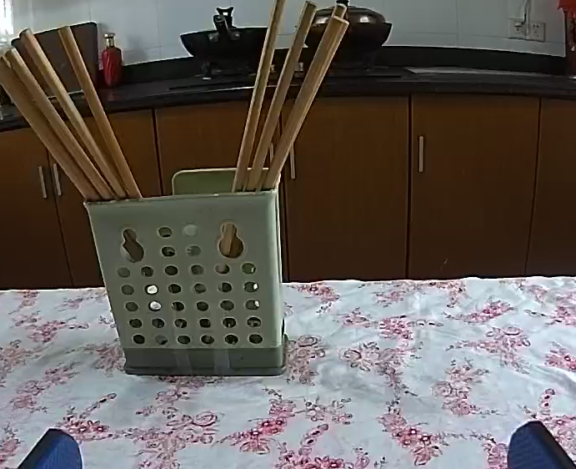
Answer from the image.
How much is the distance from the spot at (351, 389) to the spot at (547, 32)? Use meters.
2.00 meters
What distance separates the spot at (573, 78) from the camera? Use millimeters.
1655 millimeters
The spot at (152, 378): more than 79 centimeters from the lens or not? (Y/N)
N
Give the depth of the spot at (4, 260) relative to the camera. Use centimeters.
162 centimeters
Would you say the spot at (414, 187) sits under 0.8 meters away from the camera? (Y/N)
N
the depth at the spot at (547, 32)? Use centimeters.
179 centimeters
